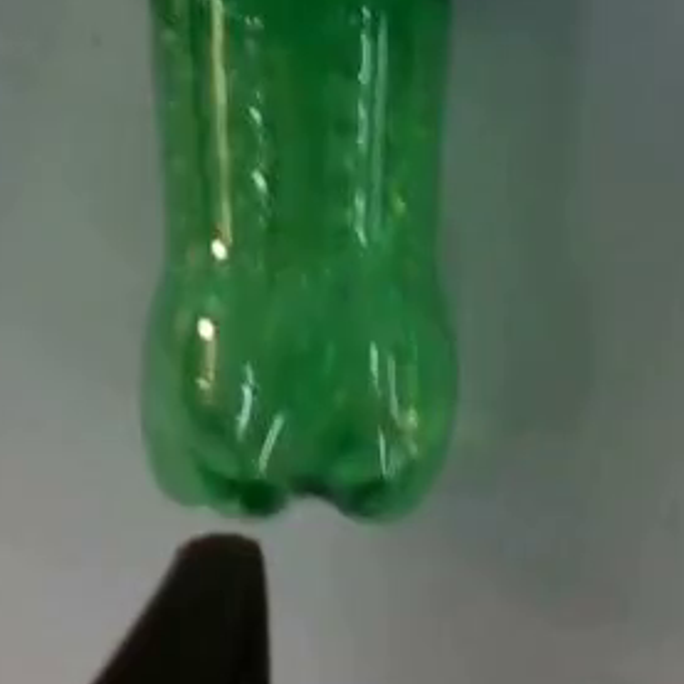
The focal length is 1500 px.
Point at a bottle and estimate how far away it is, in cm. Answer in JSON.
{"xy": [302, 366], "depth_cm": 27.7}
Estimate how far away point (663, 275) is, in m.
0.332
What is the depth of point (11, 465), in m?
0.321
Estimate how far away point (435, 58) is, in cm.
28.5
